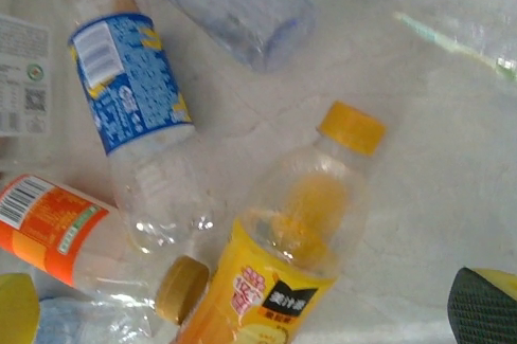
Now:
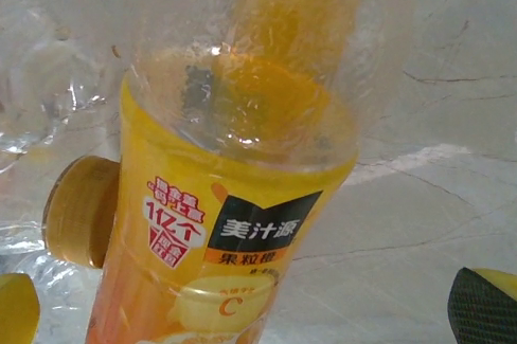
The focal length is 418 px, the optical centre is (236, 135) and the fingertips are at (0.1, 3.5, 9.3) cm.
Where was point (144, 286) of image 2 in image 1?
[220, 326]
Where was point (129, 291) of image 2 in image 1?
[210, 329]
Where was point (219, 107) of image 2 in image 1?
[281, 239]
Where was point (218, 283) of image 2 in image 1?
[260, 329]
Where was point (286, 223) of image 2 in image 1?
[299, 301]
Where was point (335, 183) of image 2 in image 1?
[324, 287]
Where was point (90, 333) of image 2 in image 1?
out of view
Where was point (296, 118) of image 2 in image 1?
[311, 252]
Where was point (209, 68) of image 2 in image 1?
[280, 222]
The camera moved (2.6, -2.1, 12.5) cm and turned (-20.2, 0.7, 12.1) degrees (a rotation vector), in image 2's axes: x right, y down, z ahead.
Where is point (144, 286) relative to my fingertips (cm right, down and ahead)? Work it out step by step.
Same point in image 1: (220, 326)
Lens distortion: small
Without the rotation = (220, 326) rotated by (20.2, -0.7, -12.1) degrees = (239, 168)
Parallax in y = 168 − 286 = -118 px
Pixels from centre = 168 − 135 = 33 px
Depth = (focal length × move down − pixels from centre × move ahead) ÷ parallax = (418 × (-2.1) − 33 × 12.5) ÷ (-118) = (-877.8 − 412.5) ÷ (-118) = -1290.3 ÷ (-118) = 10.9 cm
Right of the camera = (x − centre x) × depth ÷ focal length = (144 − 236) × 10.9 ÷ 418 = -2.4 cm
Down from the camera = (y − centre y) × depth ÷ focal length = (286 − 135) × 10.9 ÷ 418 = 3.9 cm
From the fingertips = (right, down, depth) − fingertips = (-2.4, 3.9, 10.9) − (0.1, 3.5, 9.3) = (-2.5, 0.4, 1.6) cm
Is that point where the fingertips would close? maybe
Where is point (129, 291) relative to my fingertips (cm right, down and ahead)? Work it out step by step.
Same point in image 1: (210, 329)
Lens distortion: small
Without the rotation = (210, 329) rotated by (20.2, -0.7, -12.1) degrees = (230, 172)
Parallax in y = 172 − 291 = -119 px
Pixels from centre = 172 − 135 = 37 px
Depth = (focal length × move down − pixels from centre × move ahead) ÷ parallax = (418 × (-2.1) − 37 × 12.5) ÷ (-119) = (-877.8 − 462.5) ÷ (-119) = -1340.3 ÷ (-119) = 11.3 cm
Right of the camera = (x − centre x) × depth ÷ focal length = (129 − 236) × 11.3 ÷ 418 = -2.9 cm
Down from the camera = (y − centre y) × depth ÷ focal length = (291 − 135) × 11.3 ÷ 418 = 4.2 cm
From the fingertips = (right, down, depth) − fingertips = (-2.9, 4.2, 11.3) − (0.1, 3.5, 9.3) = (-3.0, 0.7, 2.0) cm
Is that point where the fingertips would close? maybe
